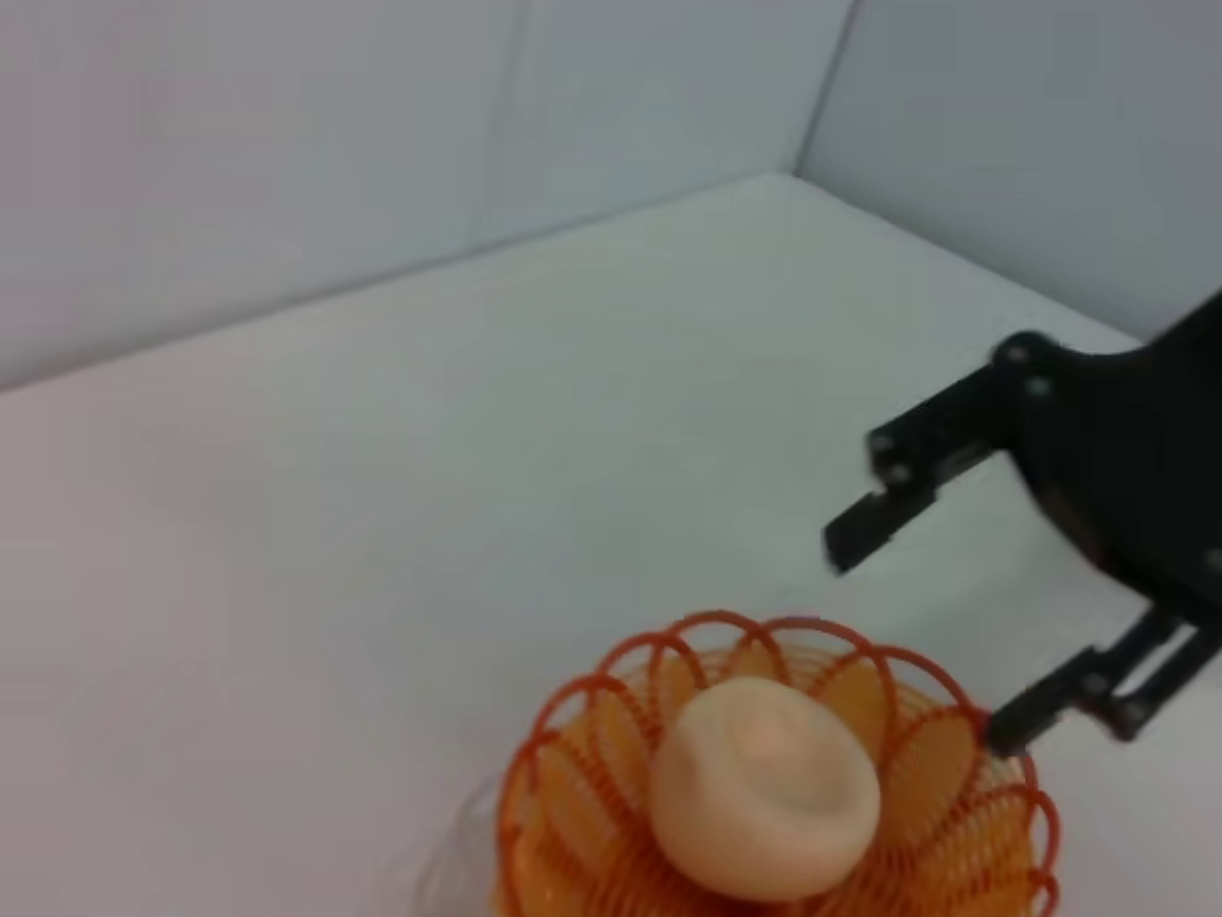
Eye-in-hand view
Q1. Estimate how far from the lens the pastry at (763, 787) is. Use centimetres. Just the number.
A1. 33.3

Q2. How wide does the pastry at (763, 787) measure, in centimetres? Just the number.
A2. 5.9

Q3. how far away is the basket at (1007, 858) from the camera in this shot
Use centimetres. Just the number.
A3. 35.9

